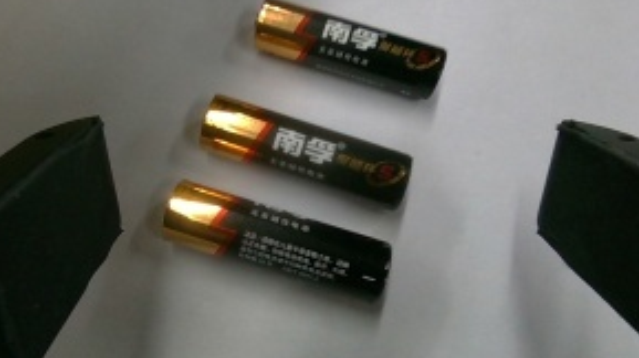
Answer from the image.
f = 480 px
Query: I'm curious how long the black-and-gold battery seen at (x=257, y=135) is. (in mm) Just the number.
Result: 49
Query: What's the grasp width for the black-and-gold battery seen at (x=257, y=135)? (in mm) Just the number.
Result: 12
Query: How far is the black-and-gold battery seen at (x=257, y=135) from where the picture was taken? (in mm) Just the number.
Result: 111
